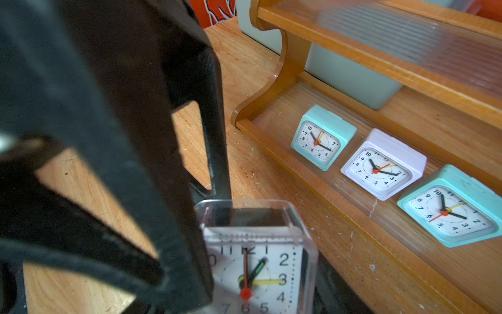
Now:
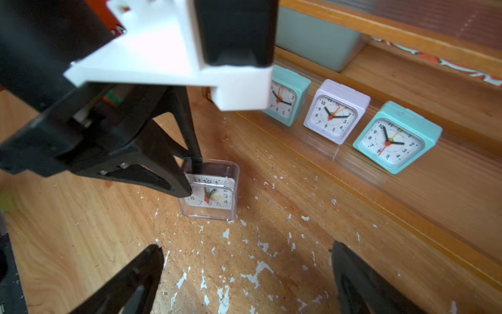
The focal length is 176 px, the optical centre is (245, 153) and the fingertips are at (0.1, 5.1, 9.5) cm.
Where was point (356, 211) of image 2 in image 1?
[399, 283]
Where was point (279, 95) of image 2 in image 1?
[318, 138]
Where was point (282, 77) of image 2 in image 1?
[324, 122]
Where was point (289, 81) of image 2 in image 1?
[332, 127]
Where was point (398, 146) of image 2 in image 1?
[457, 219]
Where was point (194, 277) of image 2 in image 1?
out of view
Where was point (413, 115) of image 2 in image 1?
[481, 188]
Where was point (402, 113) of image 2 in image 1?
[467, 184]
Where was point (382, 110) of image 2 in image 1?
[442, 176]
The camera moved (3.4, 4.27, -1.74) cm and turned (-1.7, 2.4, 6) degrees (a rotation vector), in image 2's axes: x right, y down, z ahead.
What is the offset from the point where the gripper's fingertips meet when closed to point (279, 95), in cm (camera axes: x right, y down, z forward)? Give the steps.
In image 1: (318, 138)
Lens distortion: small, but non-square pixels can throw off triangulation
Estimated depth ≈ 24.6 cm
Right of the camera ≈ 4.7 cm
Down from the camera ≈ -7.5 cm
From the fingertips = (right, down, depth) − fingertips = (4.7, -7.5, 24.6) − (0.1, 5.1, 9.5) = (4.6, -12.6, 15.1) cm
Is that point where the fingertips would close? no
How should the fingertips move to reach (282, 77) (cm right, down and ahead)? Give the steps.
In image 1: (324, 122)
Lens distortion: small, but non-square pixels can throw off triangulation
Estimated depth ≈ 23.6 cm
Right of the camera ≈ 4.9 cm
Down from the camera ≈ -9.4 cm
From the fingertips = (right, down, depth) − fingertips = (4.9, -9.4, 23.6) − (0.1, 5.1, 9.5) = (4.8, -14.5, 14.1) cm
Is that point where the fingertips would close? no
